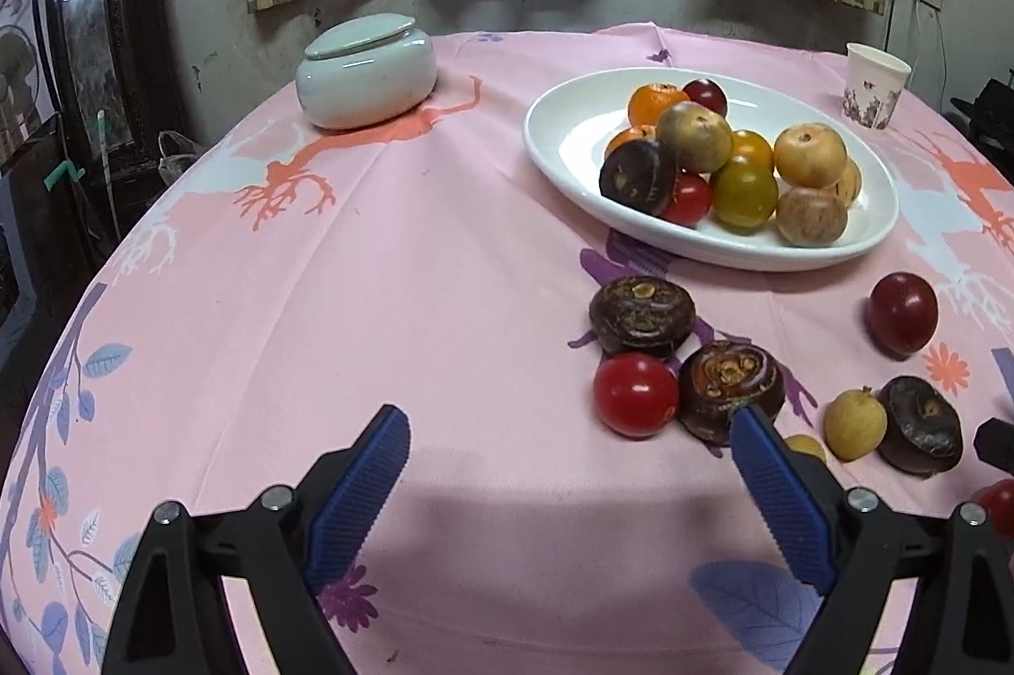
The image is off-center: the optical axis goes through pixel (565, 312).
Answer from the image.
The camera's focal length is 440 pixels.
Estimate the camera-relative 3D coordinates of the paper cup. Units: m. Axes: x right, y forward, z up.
(0.291, 0.303, 0.201)
